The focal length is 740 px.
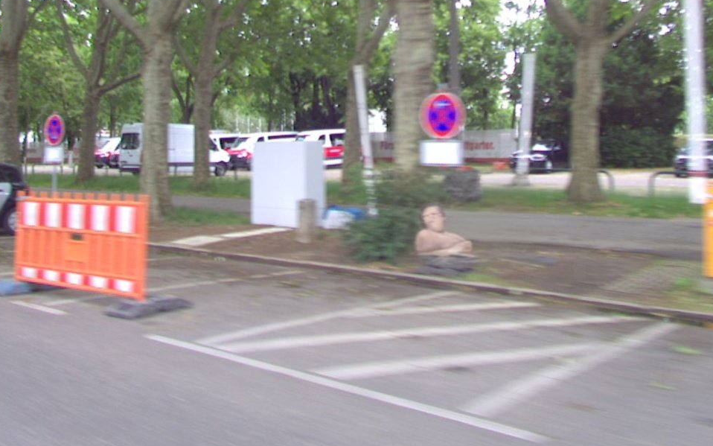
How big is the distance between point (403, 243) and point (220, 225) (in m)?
6.28

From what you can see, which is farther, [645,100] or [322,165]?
[645,100]

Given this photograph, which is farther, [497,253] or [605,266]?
[497,253]

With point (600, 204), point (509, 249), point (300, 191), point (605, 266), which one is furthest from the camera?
point (600, 204)

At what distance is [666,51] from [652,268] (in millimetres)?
28070

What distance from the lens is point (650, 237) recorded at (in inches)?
514

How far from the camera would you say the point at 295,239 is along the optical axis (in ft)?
44.1

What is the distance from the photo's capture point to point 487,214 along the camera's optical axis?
37.7 ft

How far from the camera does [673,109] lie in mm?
35663

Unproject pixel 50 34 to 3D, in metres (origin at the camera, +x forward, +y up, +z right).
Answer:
(42.61, 10.86, -18.22)

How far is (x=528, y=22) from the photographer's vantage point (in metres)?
45.5

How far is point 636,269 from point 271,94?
49.7 metres

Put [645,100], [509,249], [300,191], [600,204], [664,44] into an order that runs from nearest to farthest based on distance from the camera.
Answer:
[509,249], [300,191], [600,204], [645,100], [664,44]

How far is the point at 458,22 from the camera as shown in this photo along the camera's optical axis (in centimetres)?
3985

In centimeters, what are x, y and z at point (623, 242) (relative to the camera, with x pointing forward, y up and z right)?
(1253, -29, 438)

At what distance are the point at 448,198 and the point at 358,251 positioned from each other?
1616mm

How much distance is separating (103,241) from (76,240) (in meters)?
0.58

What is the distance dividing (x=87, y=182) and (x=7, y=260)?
65.8 ft

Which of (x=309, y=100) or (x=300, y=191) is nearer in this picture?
(x=300, y=191)

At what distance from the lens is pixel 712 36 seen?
34.6 meters

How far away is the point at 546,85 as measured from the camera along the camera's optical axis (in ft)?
119

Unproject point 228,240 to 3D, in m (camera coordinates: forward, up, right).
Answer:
(13.77, -0.30, -2.38)

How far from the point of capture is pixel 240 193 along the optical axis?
24.3m
